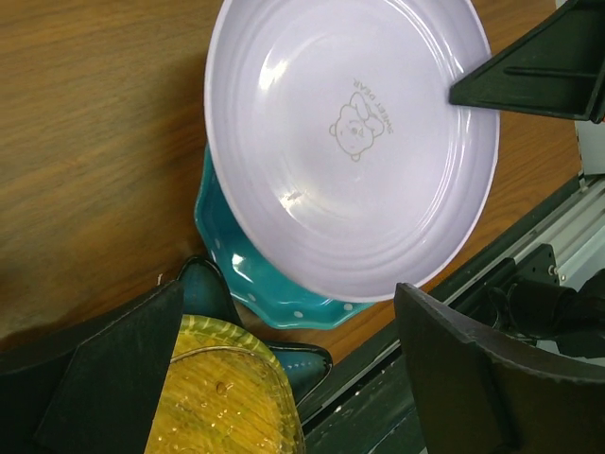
What's the camera's distance to pixel x=144, y=255 in centimetres? Number only.
Answer: 24.7
Tell me how far into the scene pixel x=405, y=79 sits, measured from the camera. Give it in centimetres. Number only.
Answer: 23.4
Okay, pixel x=334, y=262 versus pixel x=482, y=123: which one's closer to the camera?
Answer: pixel x=334, y=262
Pixel x=416, y=30 is how far from the camera in centimetres? Number only.
Answer: 22.9
Distance from camera: which is greater, pixel x=381, y=56 or pixel x=250, y=284?
Answer: pixel x=250, y=284
